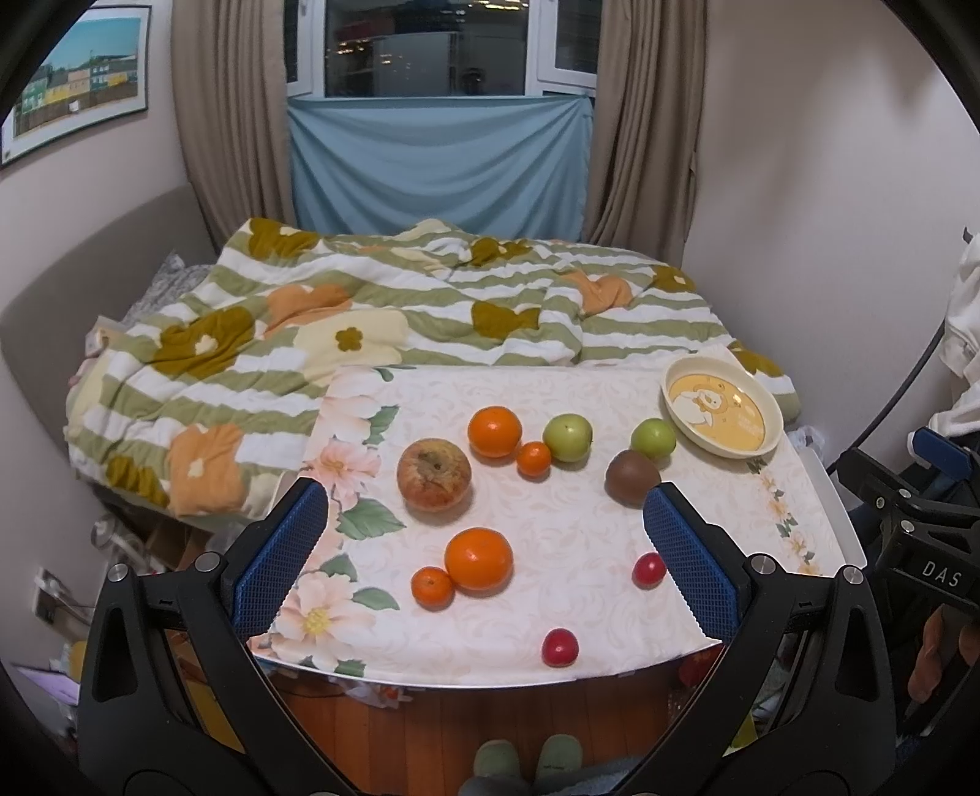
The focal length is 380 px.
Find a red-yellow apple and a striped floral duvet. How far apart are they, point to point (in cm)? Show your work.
Red-yellow apple: pixel (433, 473), depth ≈ 33.0 cm
Striped floral duvet: pixel (392, 319), depth ≈ 88.4 cm
Gap across the image ≈ 28.6 cm
Depth gap = 88.4 - 33.0 = 55.4 cm
Total distance = √(gap across the image² + depth gap²) = √(28.6² + 55.4²) = 62.3 cm
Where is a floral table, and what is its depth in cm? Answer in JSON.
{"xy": [552, 527], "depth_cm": 34.7}
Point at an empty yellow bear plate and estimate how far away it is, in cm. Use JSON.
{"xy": [723, 414], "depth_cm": 46.3}
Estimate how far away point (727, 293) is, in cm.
115.4
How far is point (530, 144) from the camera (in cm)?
138.5
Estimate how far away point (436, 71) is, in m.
1.172
